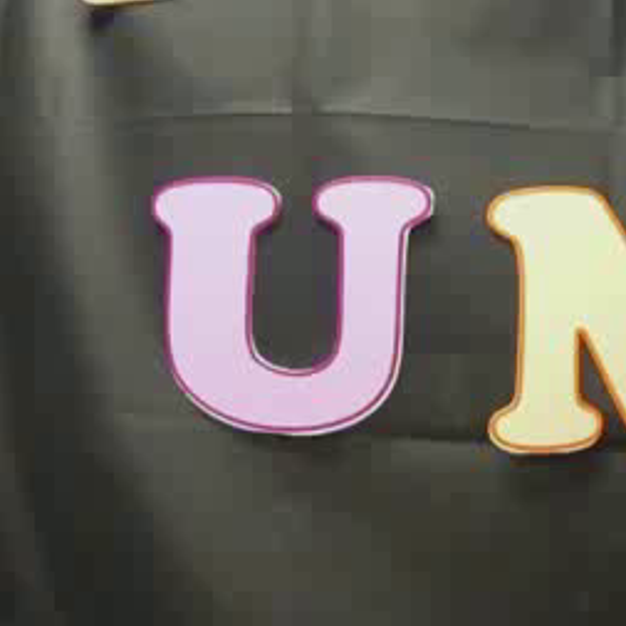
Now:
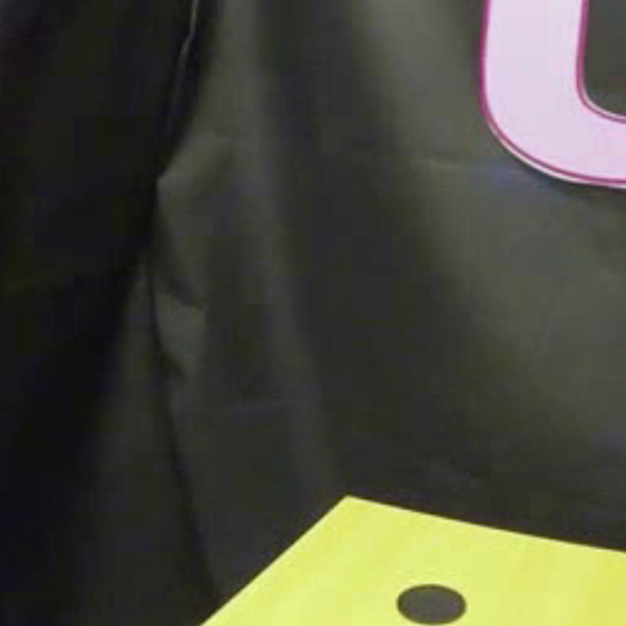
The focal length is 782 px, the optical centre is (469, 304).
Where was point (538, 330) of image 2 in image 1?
[229, 559]
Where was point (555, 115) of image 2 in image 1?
[230, 370]
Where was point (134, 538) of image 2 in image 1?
out of view
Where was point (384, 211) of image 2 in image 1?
[87, 453]
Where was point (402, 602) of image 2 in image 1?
out of view
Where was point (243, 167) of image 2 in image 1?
out of view
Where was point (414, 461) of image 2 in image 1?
out of view
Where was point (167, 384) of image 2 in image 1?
out of view
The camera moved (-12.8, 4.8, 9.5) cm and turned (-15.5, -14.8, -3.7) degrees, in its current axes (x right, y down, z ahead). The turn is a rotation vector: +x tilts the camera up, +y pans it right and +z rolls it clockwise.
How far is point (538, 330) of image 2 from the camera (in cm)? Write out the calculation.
In image 1: (229, 559)
Lens distortion: too large to triangulate
Depth ~ 79.8 cm
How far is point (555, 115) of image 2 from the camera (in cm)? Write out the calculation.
In image 1: (230, 370)
Lens distortion: too large to triangulate
Depth ~ 74.7 cm
